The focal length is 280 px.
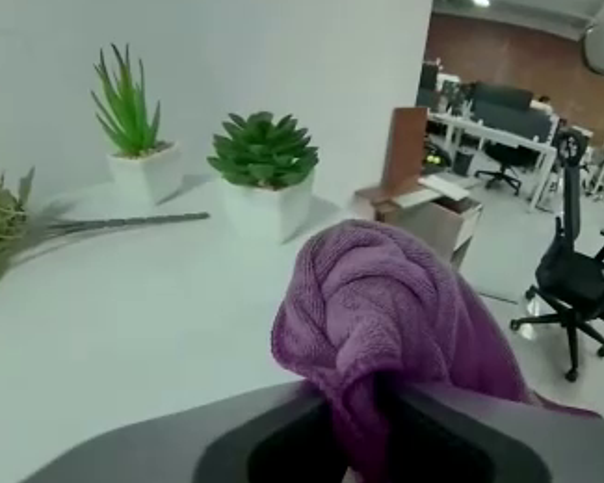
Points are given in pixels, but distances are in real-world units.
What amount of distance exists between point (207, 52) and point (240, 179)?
406mm

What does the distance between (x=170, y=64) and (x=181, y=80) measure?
0.033 meters

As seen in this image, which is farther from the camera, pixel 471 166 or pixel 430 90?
pixel 471 166

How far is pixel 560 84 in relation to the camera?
2732mm

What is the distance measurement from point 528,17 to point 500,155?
2590mm

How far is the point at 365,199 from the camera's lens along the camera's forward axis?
0.996m

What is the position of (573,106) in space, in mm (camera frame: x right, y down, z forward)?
(3921, -2069, 2707)

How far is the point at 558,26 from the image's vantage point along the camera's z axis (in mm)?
2415

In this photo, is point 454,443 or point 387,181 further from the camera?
point 387,181

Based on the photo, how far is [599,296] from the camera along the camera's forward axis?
83.5 cm

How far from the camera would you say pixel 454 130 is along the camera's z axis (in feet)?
8.939

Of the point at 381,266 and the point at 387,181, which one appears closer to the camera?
the point at 381,266

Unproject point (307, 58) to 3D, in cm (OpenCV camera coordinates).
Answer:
(-0.1, -43.0, 59.6)

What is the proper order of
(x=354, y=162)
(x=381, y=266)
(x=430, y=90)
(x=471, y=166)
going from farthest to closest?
1. (x=471, y=166)
2. (x=430, y=90)
3. (x=354, y=162)
4. (x=381, y=266)

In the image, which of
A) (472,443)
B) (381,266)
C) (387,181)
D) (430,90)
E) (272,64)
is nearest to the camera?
(472,443)

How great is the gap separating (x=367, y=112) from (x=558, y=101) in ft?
14.357

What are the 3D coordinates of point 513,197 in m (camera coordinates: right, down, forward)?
(2.442, -0.522, 2.657)

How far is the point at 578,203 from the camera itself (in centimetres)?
99.9

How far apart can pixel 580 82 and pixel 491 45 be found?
151.7 cm

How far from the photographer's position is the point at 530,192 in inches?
109.00

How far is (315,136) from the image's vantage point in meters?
0.734

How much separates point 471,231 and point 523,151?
2.503m

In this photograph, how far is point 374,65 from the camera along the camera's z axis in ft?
2.644
